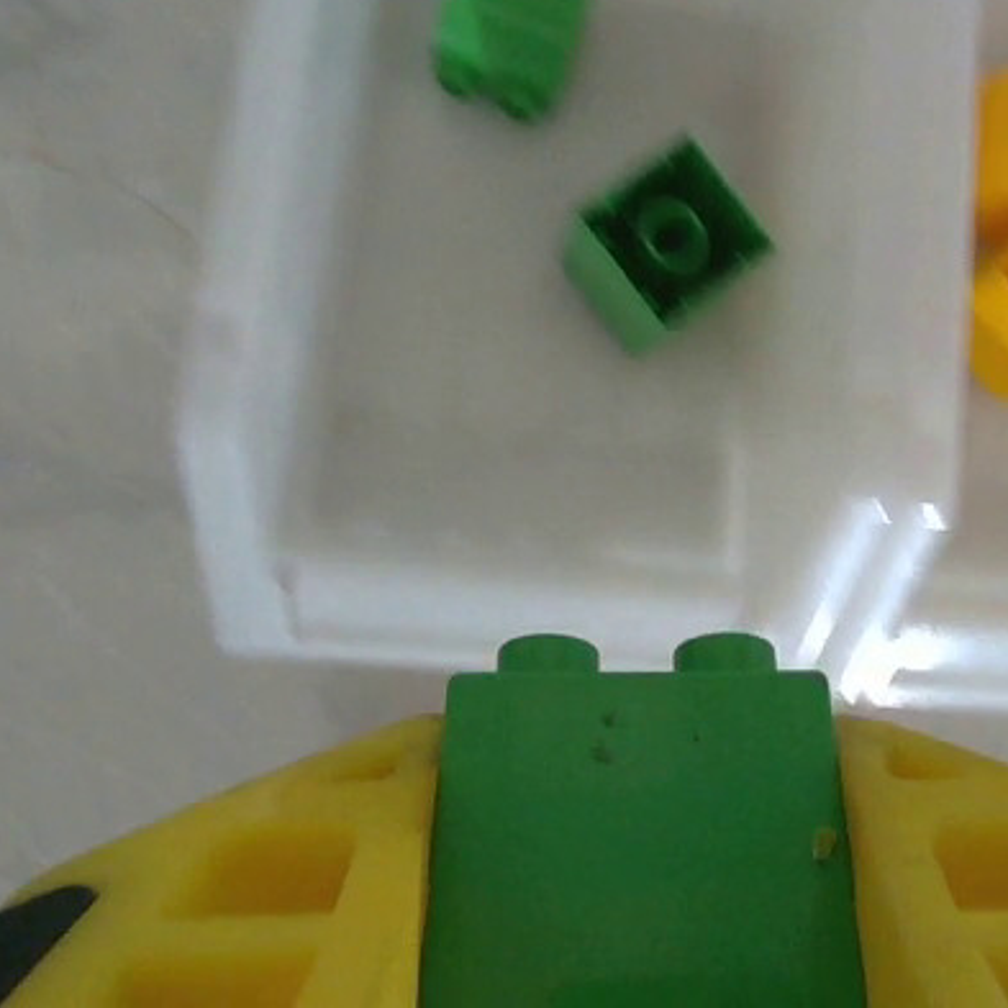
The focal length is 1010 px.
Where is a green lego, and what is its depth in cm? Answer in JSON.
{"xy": [673, 237], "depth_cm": 21.6}
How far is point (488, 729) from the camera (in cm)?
7.9
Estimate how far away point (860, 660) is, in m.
0.207
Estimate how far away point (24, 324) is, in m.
0.232
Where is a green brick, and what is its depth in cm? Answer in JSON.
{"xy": [637, 840], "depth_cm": 7.4}
